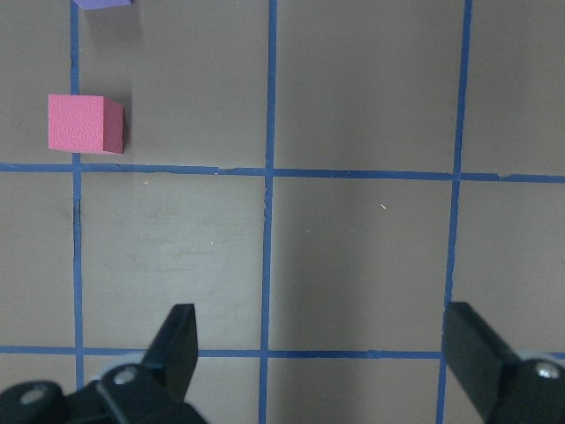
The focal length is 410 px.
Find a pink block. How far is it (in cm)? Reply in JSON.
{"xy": [85, 123], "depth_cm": 45.0}
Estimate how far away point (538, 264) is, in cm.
54.5
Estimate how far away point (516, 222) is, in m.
0.54
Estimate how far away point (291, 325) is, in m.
0.54
